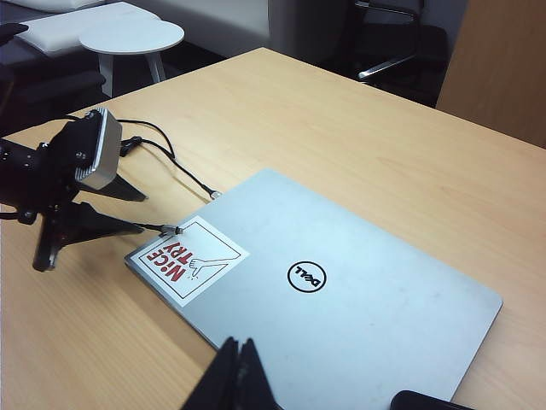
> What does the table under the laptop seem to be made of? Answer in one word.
Wood
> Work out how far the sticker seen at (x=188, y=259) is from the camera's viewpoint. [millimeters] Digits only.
414
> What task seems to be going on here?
A robot gripper seems to be handling a cable near the edge of the closed laptop, perhaps to plug it in or unplug it.
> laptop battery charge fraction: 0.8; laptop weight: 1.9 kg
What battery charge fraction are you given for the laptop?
The laptop's battery charge fraction is given as 0.8.
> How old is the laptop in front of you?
I can't tell the laptop's age from the photo.
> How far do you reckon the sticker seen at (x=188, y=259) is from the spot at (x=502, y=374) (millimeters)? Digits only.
318
